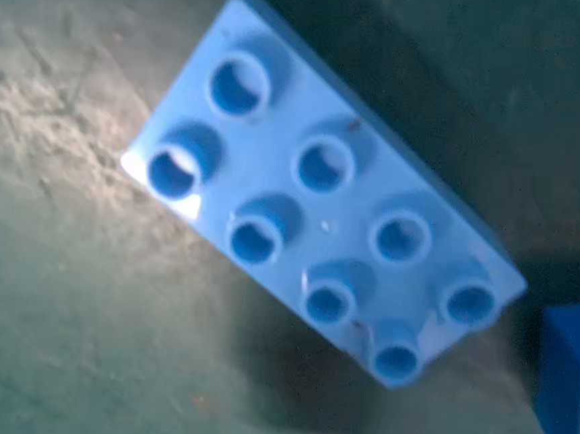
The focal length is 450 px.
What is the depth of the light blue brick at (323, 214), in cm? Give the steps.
Actual span ~ 6.1 cm
Edge pixels: (181, 72), (453, 343)
Apparent span = sqrt((453 - 181)**2 + (343 - 72)**2) = 384 px
Distance from the camera = focal length * actual span / apparent span = 450 * 6.1 / 384 = 7.1 cm
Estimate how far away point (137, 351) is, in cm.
11.7
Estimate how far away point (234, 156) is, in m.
0.069
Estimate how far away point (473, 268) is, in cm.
7.2
